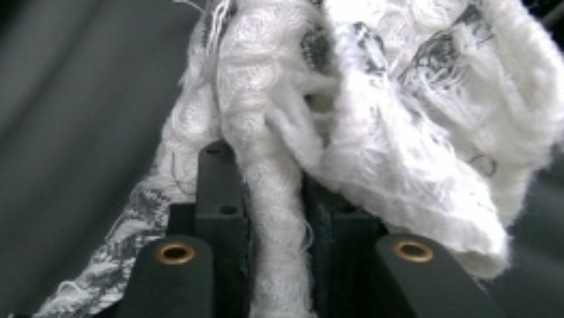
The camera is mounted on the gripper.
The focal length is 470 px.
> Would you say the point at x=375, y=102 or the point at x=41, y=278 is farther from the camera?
the point at x=41, y=278
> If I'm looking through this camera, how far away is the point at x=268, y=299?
8.3 cm
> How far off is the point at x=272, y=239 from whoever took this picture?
8.7 cm
